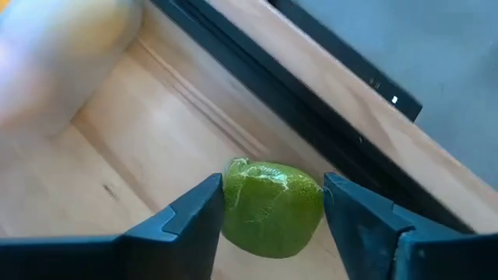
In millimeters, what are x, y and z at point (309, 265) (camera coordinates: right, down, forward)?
(30, 68, 136)

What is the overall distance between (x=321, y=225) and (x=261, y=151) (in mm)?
51

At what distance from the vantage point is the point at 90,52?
5.60 inches

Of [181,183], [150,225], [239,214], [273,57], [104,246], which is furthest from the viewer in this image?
[181,183]

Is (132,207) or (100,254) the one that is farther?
(132,207)

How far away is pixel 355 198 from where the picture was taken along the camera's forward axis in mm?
79

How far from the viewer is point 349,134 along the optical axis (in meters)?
0.118

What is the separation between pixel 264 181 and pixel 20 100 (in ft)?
0.423

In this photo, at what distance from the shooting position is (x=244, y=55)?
0.422 ft

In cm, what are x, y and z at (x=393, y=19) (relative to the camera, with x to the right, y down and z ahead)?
(8.2, -7.1, 14.7)

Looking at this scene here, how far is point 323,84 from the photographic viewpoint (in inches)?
4.93

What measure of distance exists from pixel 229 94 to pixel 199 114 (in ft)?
0.071

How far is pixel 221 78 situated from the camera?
14.8 centimetres

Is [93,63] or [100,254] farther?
[93,63]

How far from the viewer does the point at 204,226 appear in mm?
74

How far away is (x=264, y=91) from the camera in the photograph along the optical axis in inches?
5.24

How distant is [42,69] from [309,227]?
0.484 ft
